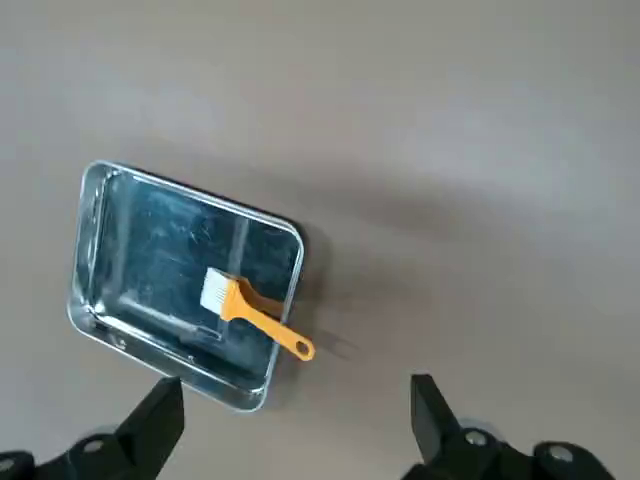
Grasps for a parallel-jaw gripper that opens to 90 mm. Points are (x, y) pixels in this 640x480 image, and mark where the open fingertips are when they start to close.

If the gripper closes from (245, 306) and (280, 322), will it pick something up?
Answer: No

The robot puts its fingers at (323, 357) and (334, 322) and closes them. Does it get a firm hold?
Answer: No

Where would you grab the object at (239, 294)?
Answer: [[264, 335], [271, 300]]

